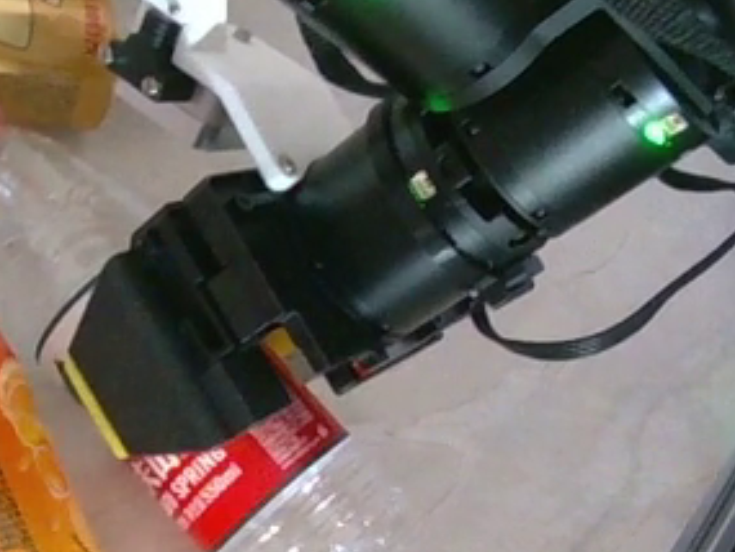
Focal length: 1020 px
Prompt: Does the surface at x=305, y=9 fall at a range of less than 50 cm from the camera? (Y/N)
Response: Y

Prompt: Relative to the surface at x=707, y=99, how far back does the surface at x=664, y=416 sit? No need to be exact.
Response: about 28 cm

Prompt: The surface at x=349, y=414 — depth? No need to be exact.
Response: about 42 cm

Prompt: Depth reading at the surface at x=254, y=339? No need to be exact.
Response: about 27 cm

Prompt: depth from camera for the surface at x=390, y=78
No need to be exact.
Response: about 23 cm

